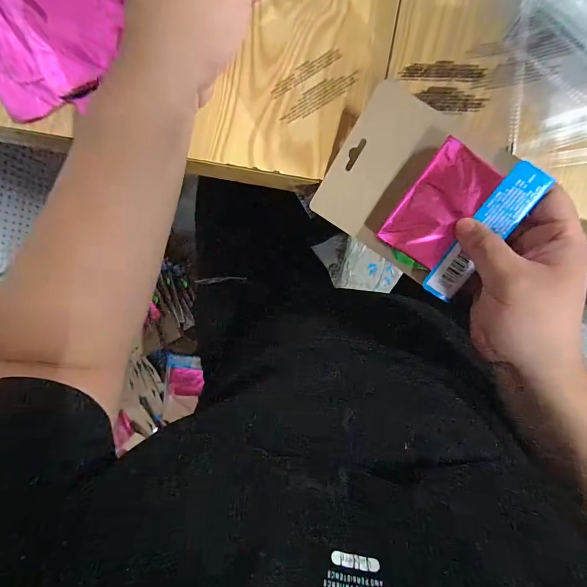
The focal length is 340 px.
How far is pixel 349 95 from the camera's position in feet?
0.995

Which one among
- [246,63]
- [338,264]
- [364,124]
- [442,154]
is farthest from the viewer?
[338,264]

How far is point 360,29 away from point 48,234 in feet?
0.989

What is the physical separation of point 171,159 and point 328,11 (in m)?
0.192

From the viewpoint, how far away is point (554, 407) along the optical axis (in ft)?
0.772

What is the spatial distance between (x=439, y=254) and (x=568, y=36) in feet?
0.666

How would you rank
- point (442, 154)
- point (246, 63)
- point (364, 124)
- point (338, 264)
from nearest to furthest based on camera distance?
1. point (442, 154)
2. point (364, 124)
3. point (246, 63)
4. point (338, 264)

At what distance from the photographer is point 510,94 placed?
0.284 meters

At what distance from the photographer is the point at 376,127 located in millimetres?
284

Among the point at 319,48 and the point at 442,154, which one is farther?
the point at 319,48

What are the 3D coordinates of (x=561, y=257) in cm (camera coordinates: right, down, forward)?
(18.6, -2.4, 22.3)

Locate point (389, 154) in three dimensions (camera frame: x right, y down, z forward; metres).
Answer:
(0.081, -0.114, 0.285)

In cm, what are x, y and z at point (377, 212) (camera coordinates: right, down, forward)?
(7.5, -6.9, 29.5)

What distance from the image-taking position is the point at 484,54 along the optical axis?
0.945 ft

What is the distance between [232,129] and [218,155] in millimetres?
26

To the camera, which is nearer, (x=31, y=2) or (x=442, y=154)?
(x=442, y=154)

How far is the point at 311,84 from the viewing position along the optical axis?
1.013 ft

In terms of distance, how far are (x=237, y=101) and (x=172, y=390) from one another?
64.2cm

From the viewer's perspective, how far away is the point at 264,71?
316 mm

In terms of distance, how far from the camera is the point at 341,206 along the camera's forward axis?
30.3cm

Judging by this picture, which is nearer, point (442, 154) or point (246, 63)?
point (442, 154)

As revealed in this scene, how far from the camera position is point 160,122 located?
24.9 centimetres

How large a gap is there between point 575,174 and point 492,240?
117 millimetres
